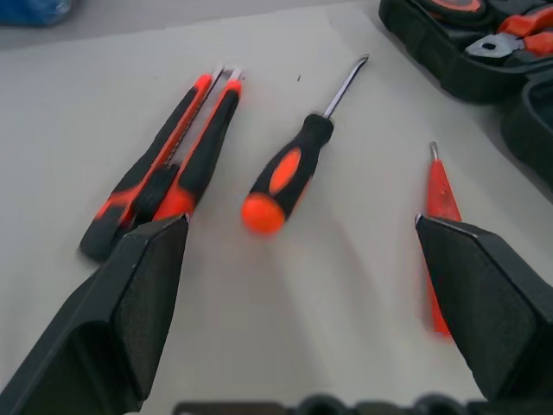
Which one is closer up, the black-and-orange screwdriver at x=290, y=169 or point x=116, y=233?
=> point x=116, y=233
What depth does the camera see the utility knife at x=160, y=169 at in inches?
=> 6.7
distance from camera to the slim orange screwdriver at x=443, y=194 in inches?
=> 7.1
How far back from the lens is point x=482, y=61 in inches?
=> 9.1
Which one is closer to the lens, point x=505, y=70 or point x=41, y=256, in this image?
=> point x=41, y=256
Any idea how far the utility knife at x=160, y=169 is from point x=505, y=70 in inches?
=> 8.7
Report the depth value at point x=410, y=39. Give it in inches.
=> 10.1
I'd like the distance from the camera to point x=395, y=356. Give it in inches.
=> 5.4
